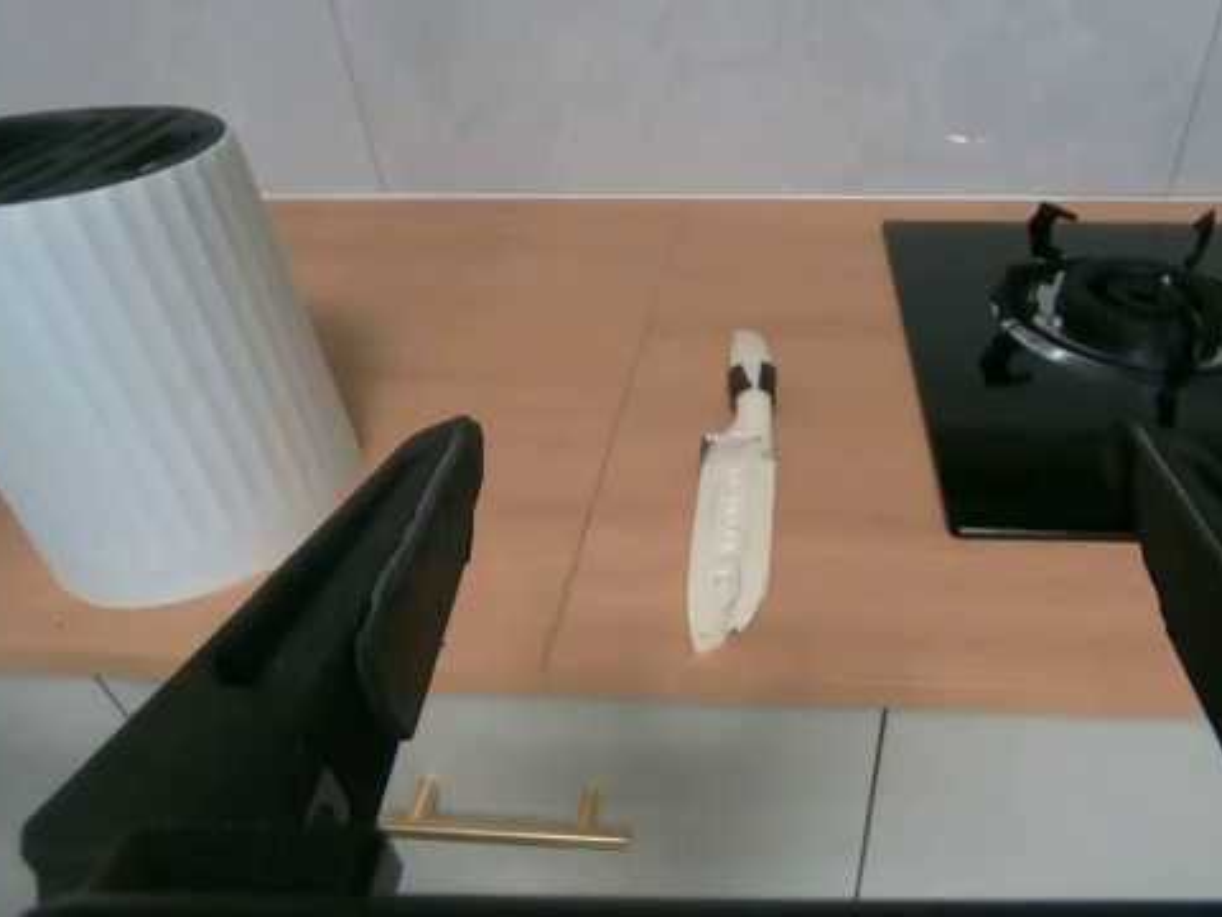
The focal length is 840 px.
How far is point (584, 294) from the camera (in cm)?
61.4
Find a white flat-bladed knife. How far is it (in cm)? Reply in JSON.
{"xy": [731, 533], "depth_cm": 39.6}
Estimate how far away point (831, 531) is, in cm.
41.6
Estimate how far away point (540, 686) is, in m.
0.358
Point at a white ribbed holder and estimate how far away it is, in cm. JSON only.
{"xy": [126, 368], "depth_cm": 34.6}
